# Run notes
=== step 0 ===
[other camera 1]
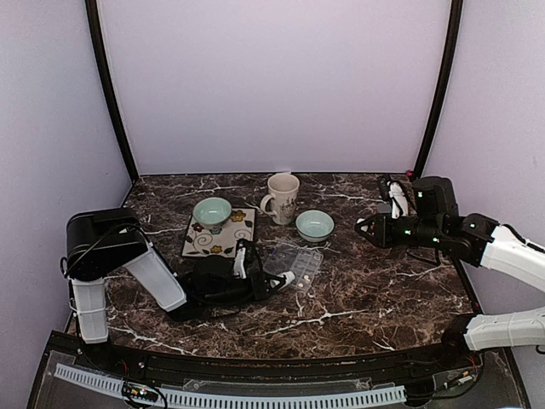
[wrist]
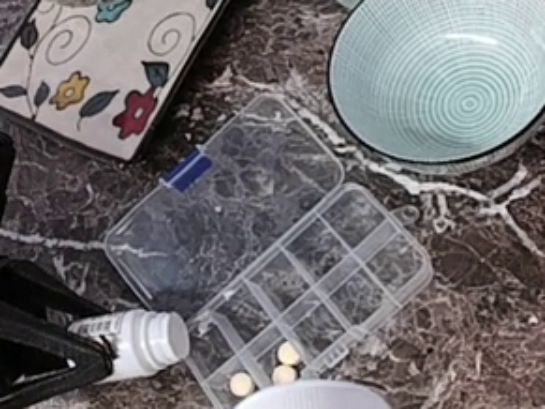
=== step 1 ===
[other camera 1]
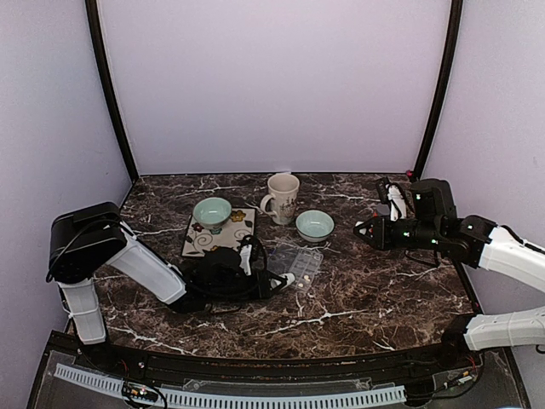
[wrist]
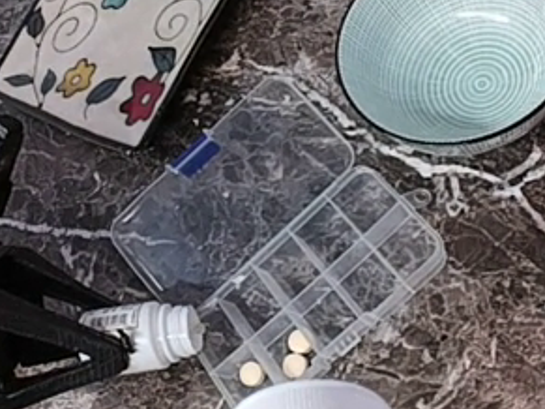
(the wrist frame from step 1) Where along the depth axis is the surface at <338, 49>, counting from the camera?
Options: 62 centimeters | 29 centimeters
29 centimeters
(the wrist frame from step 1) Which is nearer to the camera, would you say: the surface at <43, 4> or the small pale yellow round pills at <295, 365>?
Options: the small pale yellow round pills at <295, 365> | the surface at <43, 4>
the small pale yellow round pills at <295, 365>
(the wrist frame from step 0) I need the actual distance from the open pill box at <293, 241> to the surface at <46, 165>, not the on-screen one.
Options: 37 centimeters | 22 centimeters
22 centimeters
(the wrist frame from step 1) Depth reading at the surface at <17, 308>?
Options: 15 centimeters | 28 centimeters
28 centimeters
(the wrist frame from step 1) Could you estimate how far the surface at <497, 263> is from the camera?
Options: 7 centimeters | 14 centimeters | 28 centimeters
28 centimeters
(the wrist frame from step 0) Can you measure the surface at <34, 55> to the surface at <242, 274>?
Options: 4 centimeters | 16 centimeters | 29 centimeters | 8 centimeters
29 centimeters
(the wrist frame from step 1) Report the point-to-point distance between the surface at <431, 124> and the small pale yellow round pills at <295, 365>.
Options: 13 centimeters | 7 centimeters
13 centimeters
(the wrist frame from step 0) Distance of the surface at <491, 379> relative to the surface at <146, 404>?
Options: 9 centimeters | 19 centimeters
19 centimeters
